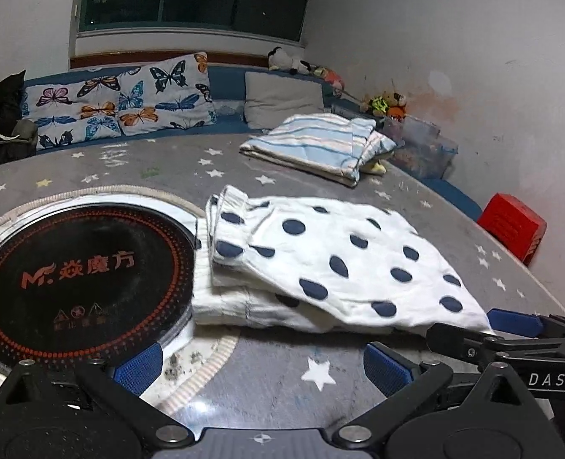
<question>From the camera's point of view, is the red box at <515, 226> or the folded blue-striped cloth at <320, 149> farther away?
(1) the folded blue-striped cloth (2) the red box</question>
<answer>2</answer>
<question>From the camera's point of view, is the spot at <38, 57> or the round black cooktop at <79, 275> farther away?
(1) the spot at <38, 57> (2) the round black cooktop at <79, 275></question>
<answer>1</answer>
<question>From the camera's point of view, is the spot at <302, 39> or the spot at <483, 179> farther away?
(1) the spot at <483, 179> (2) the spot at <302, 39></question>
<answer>2</answer>
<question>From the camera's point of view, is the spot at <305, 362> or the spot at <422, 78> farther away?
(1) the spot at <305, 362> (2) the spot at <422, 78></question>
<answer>2</answer>
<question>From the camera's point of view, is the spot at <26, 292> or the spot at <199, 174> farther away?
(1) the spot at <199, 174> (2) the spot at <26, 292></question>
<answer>1</answer>
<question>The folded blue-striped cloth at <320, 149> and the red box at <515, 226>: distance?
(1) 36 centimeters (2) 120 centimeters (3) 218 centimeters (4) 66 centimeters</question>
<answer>2</answer>
